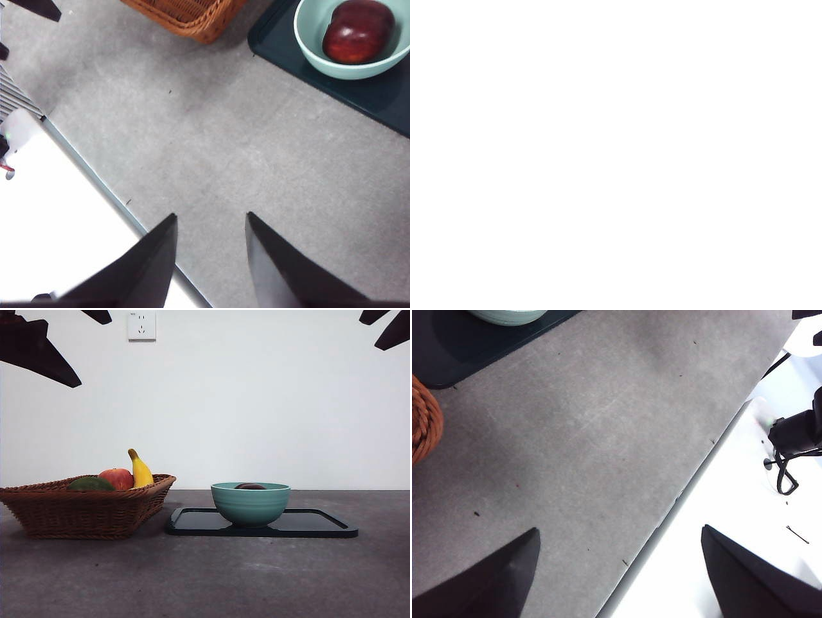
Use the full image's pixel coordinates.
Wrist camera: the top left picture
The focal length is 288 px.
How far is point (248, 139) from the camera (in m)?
0.34
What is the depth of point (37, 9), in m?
0.31
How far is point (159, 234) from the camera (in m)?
0.10
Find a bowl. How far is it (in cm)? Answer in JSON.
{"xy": [314, 45], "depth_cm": 32.6}
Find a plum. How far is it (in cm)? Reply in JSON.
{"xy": [358, 31], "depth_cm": 27.6}
